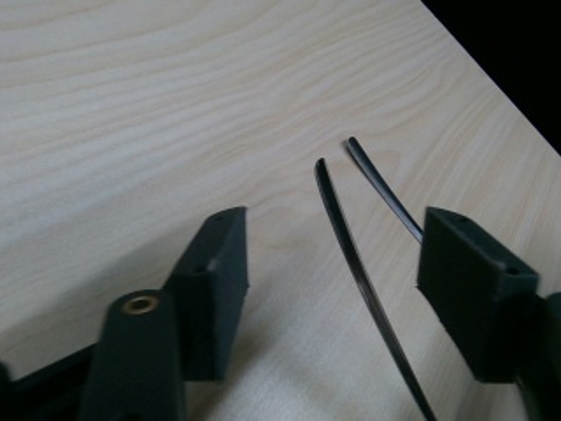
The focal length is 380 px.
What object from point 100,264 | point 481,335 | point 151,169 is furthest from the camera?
point 151,169

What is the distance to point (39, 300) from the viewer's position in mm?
109

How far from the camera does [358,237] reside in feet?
0.576

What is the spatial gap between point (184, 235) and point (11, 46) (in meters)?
0.093

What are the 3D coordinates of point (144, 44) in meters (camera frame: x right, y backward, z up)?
(-0.060, -0.172, 0.074)

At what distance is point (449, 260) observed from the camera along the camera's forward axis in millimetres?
87

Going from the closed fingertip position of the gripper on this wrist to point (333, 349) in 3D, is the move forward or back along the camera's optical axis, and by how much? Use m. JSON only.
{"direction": "forward", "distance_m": 0.030}

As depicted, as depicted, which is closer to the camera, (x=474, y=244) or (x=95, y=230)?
(x=474, y=244)

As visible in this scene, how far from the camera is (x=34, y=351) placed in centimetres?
10.3

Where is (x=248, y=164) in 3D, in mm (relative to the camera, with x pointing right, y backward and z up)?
(-14, -167, 20)

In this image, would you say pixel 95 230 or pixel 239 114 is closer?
pixel 95 230

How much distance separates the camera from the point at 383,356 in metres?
0.151

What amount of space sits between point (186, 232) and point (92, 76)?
7.3cm

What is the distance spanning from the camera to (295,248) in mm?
157

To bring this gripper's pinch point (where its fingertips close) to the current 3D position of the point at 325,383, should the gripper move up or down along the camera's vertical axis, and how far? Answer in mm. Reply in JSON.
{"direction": "down", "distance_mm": 54}

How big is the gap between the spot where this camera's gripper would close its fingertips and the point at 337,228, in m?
0.061

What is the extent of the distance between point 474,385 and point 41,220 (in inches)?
7.19

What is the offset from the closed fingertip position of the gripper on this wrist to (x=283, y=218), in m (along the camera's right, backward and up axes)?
(-0.015, -0.049, 0.004)

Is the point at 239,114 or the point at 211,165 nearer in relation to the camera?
the point at 211,165

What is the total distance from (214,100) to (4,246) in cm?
10.0

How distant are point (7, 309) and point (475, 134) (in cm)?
29.6

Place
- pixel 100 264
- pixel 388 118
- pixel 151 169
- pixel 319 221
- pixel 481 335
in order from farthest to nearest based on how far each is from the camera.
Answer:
pixel 388 118 → pixel 319 221 → pixel 151 169 → pixel 100 264 → pixel 481 335

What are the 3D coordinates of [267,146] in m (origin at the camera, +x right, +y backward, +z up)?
(-0.006, -0.177, 0.030)

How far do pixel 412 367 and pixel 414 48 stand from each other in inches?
10.00

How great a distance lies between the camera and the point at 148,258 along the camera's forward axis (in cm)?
12.8

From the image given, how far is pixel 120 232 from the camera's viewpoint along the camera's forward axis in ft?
0.420

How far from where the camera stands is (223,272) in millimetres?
76
